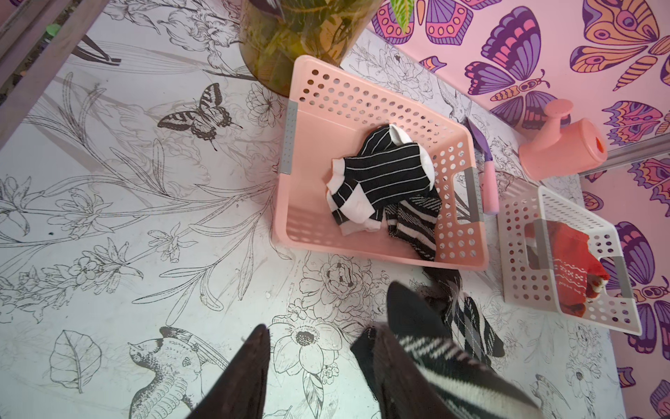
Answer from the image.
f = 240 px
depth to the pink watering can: 49 centimetres
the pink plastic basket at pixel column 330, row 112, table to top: 8 centimetres
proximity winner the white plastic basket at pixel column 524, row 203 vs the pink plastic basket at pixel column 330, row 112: the pink plastic basket
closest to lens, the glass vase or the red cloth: the glass vase
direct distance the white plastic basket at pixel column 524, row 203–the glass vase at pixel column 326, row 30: 46 centimetres
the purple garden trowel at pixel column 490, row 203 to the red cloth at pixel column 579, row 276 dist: 18 centimetres
